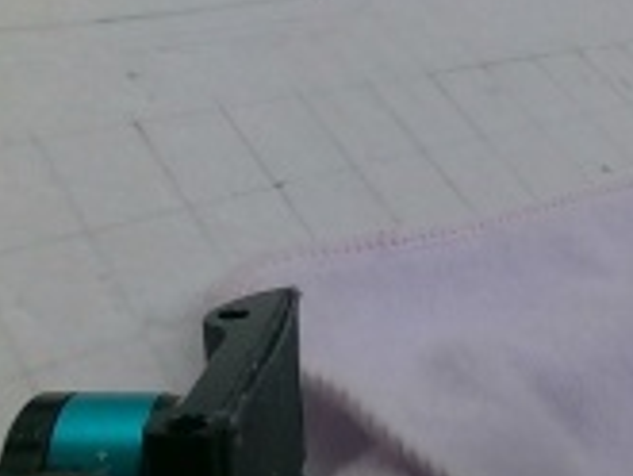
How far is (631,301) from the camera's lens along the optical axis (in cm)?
17.3

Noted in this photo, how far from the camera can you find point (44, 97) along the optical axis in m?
0.173

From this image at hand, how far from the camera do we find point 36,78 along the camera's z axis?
0.579 ft

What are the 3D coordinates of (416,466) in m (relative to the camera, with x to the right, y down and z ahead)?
(0.013, 0.029, 0.104)

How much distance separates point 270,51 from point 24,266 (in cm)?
8.5

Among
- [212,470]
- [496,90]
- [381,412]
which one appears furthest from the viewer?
[496,90]

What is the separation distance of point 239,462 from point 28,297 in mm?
80

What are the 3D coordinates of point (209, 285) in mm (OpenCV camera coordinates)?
(-19, 9, 152)

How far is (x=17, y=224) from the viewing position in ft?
0.495

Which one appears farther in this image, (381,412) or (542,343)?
(542,343)

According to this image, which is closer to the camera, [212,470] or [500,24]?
[212,470]

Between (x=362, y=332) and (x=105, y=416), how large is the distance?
0.073 meters

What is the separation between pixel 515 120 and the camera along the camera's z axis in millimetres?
213

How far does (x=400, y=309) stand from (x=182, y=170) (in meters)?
0.051

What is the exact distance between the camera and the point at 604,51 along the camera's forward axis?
0.251 meters

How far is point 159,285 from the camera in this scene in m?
0.149

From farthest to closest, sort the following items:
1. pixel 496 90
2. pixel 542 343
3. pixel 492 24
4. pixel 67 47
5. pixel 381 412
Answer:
pixel 492 24 → pixel 496 90 → pixel 67 47 → pixel 542 343 → pixel 381 412

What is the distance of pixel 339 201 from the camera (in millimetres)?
176

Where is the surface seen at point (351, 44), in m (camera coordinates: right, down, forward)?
(0.009, -0.048, 0.215)

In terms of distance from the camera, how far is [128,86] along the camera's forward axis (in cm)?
18.2

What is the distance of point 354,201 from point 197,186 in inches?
1.27

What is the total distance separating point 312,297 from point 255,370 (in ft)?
0.232

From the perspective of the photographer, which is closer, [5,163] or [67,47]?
[5,163]
